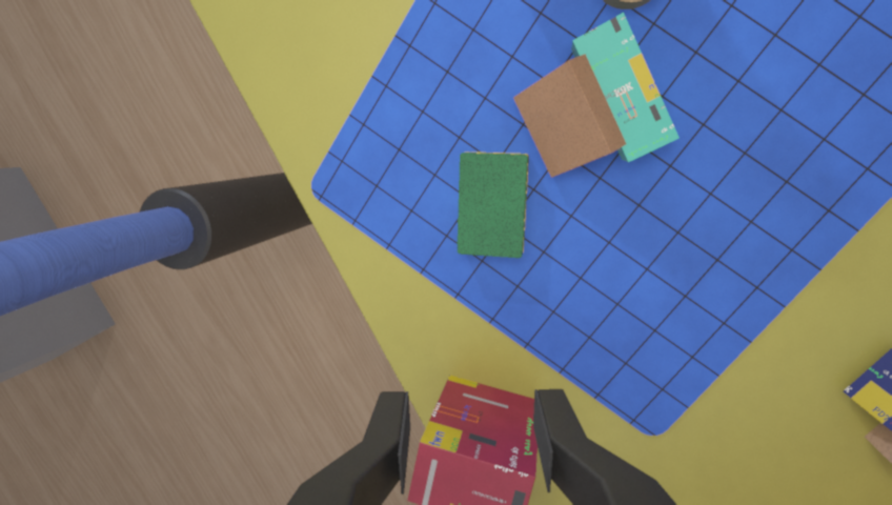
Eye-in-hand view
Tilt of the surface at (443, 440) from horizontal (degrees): 90
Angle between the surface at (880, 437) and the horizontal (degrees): 90
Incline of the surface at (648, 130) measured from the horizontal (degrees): 0
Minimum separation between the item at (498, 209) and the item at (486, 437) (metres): 0.140
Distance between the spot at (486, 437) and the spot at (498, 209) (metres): 0.204
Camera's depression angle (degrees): 73
